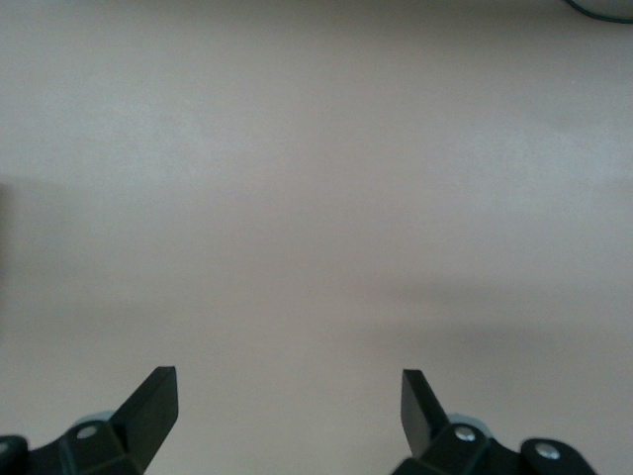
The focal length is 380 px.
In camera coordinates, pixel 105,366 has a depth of 0.591 meters.
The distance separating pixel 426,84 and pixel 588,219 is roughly 0.322 meters.
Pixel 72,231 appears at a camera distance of 0.569 meters.
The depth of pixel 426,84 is 0.555 meters.
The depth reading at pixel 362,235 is 0.577 meters.
